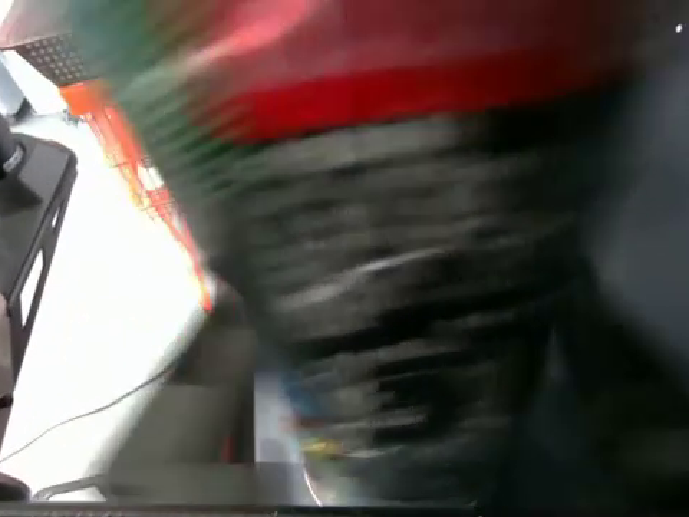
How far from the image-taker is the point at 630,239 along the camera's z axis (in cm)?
21.8

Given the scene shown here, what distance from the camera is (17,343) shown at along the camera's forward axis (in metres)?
0.370

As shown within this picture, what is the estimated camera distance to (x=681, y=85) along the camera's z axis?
0.900 feet

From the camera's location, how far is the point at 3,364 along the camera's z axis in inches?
13.75

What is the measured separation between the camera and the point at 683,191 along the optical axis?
0.232 m

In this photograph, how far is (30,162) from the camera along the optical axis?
1.523 ft

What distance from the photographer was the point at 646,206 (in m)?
0.230

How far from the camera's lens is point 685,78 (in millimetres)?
270

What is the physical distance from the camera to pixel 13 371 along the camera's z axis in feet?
1.177
